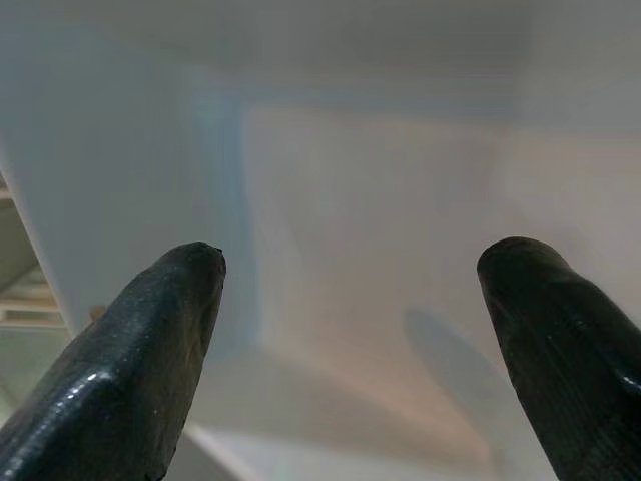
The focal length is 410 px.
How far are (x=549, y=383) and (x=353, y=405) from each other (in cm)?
14.9

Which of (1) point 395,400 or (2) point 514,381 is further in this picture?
(1) point 395,400

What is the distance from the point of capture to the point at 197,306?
3.03 inches

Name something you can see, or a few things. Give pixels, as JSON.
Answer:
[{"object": "white inner door wall", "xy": [381, 221]}]

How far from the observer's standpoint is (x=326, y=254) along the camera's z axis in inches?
7.30

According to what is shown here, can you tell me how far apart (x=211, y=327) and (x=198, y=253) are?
0.02m

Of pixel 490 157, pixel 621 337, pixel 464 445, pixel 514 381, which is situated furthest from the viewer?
pixel 464 445

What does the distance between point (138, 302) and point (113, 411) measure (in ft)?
0.06

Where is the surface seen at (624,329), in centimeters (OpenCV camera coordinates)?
(4.7, 1.4, 6.0)

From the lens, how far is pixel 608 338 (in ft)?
0.20

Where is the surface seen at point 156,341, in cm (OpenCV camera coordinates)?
(-2.4, 1.6, 6.1)

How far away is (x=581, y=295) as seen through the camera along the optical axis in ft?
0.22

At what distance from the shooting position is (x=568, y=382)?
0.211 ft

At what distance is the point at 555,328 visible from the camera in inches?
2.65

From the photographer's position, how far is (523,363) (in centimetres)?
7.8

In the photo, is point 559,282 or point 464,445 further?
point 464,445

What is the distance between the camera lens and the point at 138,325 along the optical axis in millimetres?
61
